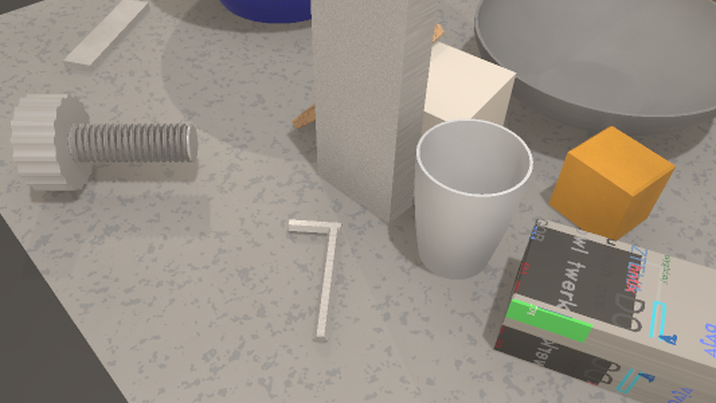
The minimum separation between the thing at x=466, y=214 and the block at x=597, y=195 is 0.04 m.
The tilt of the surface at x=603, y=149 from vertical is 90°.
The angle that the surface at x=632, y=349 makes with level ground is 90°.
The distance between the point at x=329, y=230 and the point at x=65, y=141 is 0.14 m.
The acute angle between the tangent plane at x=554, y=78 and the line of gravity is 90°.
